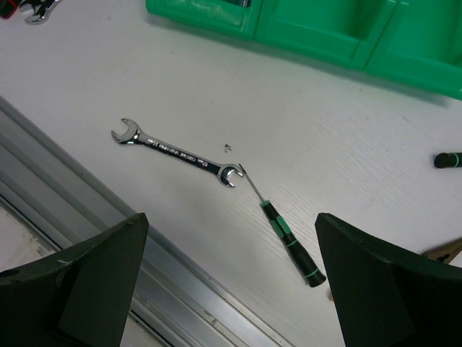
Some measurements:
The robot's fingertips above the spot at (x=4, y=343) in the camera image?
Yes.
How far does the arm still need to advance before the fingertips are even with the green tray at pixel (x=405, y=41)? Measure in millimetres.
257 millimetres or so.
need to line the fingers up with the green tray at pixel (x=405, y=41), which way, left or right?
Looks like right.
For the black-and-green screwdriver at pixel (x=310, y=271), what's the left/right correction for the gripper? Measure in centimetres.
7.8 centimetres right.
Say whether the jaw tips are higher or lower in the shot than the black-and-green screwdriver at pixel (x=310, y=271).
In the shot, the jaw tips appear higher than the black-and-green screwdriver at pixel (x=310, y=271).
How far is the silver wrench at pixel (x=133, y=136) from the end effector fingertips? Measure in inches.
Close to 7.9 inches.
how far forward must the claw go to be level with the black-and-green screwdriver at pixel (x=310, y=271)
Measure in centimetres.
Looks like 3.4 centimetres.
